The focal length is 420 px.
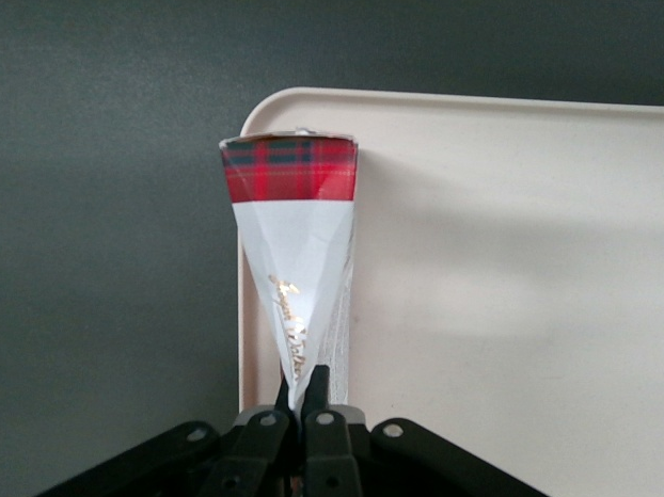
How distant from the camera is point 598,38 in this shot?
21.2cm

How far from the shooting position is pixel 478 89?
21.8 centimetres

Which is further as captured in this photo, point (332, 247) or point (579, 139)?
point (579, 139)

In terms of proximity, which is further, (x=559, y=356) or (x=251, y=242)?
(x=559, y=356)

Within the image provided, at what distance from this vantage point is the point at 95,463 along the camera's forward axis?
0.27m

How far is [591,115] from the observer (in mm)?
220

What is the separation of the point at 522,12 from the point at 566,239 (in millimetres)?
123

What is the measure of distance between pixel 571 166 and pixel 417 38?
0.11 metres

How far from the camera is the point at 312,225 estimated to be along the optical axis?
0.447ft

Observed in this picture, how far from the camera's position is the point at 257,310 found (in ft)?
0.81

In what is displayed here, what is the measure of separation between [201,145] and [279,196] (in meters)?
0.11

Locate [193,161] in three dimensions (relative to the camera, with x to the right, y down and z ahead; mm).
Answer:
(-76, -48, 228)

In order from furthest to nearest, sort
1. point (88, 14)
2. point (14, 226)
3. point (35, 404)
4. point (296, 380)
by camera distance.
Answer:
point (35, 404) > point (14, 226) > point (88, 14) > point (296, 380)

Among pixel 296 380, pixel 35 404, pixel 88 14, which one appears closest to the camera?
pixel 296 380

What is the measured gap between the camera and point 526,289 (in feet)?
0.79

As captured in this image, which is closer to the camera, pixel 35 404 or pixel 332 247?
pixel 332 247

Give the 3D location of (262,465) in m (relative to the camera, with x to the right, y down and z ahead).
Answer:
(-0.015, 0.048, 0.090)

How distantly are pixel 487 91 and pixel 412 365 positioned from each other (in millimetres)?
162

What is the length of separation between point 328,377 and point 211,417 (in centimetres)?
14.9

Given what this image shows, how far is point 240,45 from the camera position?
21.5cm

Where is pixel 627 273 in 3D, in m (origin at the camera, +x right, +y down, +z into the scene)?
(0.171, 0.015, 0.238)

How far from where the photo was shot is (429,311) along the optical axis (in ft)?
0.80

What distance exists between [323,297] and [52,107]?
19.5 cm
